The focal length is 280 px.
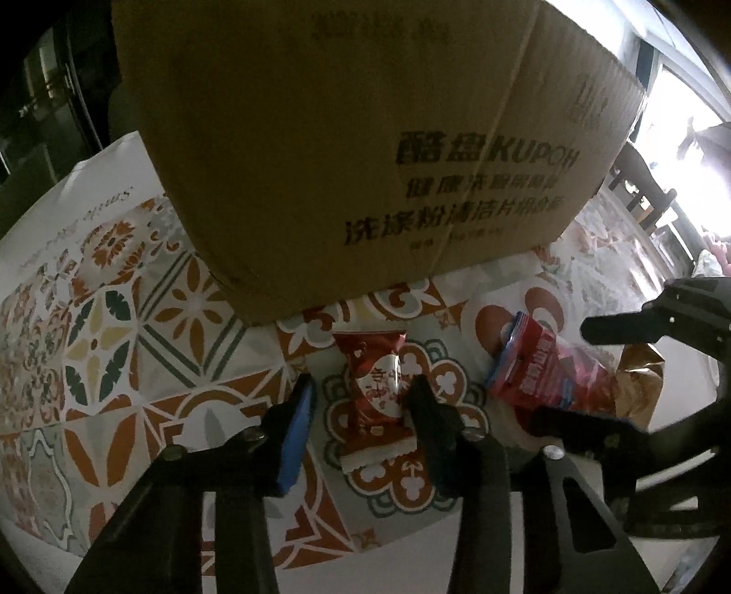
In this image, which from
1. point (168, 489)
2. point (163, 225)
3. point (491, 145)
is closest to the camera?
point (168, 489)

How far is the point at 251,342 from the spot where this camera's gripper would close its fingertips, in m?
0.059

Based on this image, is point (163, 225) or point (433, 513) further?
point (163, 225)

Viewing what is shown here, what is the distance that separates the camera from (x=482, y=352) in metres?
0.140

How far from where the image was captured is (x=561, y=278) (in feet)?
0.558

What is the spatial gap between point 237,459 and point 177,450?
21 mm

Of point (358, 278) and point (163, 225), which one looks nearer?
point (358, 278)

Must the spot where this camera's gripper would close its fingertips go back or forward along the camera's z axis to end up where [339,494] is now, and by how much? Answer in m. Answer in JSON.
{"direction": "back", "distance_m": 0.027}

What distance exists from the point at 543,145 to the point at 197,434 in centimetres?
20.3

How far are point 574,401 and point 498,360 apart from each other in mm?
48

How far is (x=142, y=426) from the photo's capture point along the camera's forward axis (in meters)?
0.107

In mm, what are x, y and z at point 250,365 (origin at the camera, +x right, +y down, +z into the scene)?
(-55, 27, 130)

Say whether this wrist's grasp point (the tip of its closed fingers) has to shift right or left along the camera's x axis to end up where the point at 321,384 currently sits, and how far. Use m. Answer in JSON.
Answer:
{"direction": "left", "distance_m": 0.019}

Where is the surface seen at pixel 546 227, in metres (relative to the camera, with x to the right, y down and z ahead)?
(0.122, -0.055, 0.151)

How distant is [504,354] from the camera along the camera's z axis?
0.131 meters

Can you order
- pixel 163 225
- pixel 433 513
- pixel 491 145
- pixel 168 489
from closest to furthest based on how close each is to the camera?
pixel 168 489 < pixel 491 145 < pixel 433 513 < pixel 163 225

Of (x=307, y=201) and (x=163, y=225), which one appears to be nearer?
(x=307, y=201)

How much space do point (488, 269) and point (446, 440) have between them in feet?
0.415

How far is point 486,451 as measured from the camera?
6.5 centimetres

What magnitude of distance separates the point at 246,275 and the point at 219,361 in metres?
0.058

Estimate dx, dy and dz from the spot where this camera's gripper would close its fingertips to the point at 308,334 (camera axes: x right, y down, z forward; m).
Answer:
(-0.027, -0.023, 0.009)

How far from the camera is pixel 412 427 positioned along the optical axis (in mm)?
108

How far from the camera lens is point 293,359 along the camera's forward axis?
0.436 ft

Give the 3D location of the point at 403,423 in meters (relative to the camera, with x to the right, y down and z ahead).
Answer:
(0.017, 0.046, 0.107)

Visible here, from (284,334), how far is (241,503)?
95 millimetres

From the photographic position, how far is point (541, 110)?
0.215 feet

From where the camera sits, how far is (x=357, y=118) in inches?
2.33
